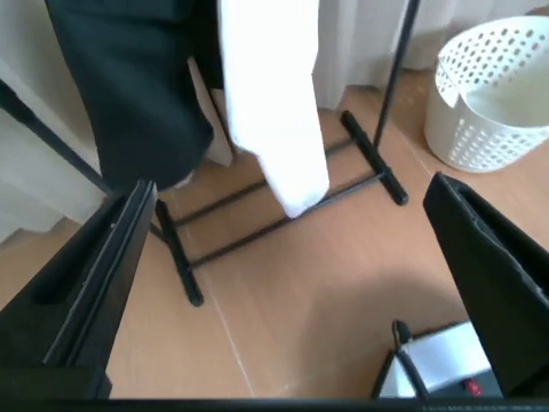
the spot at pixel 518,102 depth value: 126 cm
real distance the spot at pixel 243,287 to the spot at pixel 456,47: 98 cm
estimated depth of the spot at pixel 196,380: 110 cm
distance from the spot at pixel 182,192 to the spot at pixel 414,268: 83 cm
